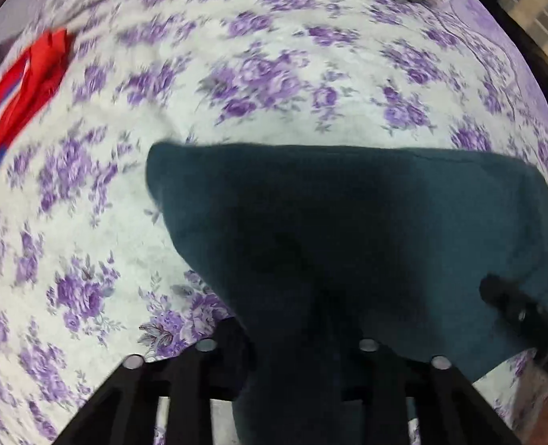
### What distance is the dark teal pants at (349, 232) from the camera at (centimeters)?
14.0 cm

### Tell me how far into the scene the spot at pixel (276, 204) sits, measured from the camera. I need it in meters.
0.142 m

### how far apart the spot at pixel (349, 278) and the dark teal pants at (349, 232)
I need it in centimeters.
2.7 cm

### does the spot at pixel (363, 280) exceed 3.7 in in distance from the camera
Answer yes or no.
Yes

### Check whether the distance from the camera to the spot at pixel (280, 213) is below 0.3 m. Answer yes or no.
Yes

